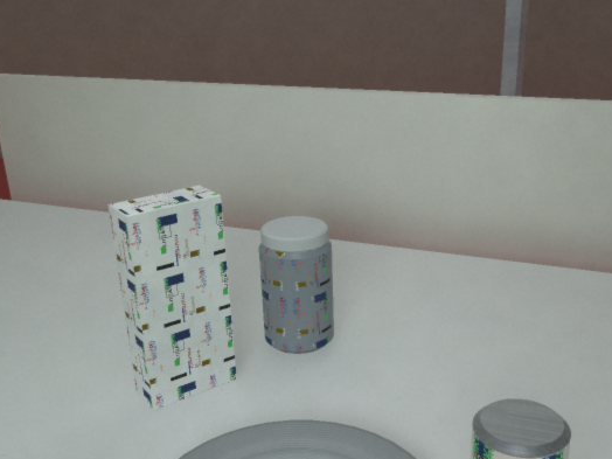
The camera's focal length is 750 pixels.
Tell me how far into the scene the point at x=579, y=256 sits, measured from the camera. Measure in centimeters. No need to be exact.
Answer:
97 centimetres.
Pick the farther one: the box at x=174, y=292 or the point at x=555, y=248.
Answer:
The point at x=555, y=248.
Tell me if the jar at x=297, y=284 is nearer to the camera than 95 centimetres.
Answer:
Yes.
